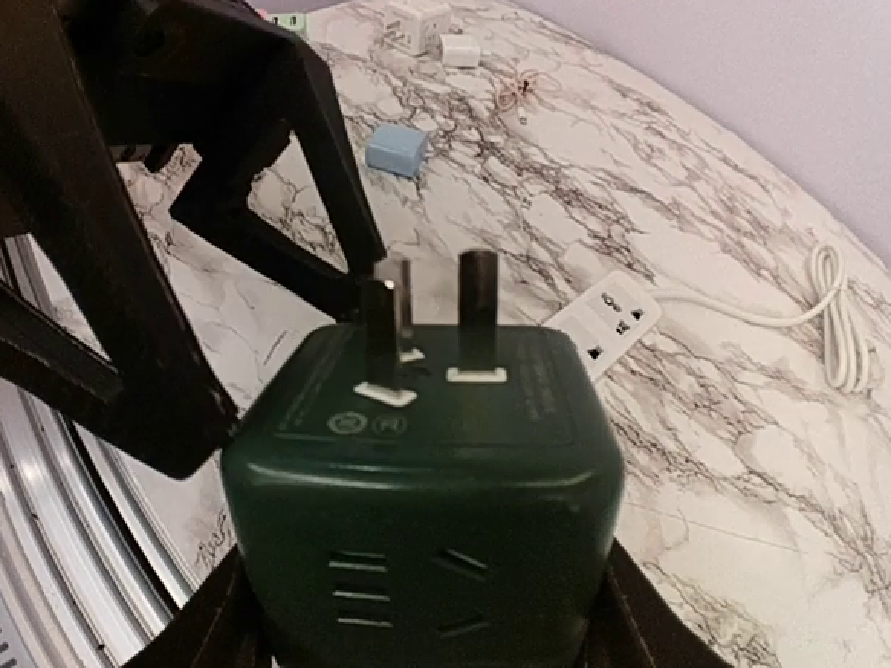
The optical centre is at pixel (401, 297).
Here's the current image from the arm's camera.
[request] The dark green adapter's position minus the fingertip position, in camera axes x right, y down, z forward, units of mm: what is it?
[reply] (1, -30, -31)
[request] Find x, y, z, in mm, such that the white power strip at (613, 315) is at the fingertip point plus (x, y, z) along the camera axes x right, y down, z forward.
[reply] (139, -40, 238)
